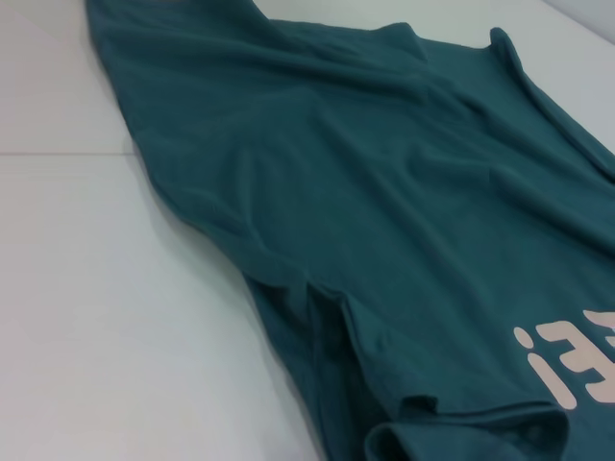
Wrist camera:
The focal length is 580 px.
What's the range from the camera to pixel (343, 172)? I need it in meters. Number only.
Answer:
0.412
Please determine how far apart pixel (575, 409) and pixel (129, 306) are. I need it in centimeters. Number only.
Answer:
22.1
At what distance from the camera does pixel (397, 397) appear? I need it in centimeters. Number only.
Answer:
24.6
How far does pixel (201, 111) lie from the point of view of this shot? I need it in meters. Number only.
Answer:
0.420
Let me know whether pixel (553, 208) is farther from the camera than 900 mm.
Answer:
no
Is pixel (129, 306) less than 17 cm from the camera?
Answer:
no
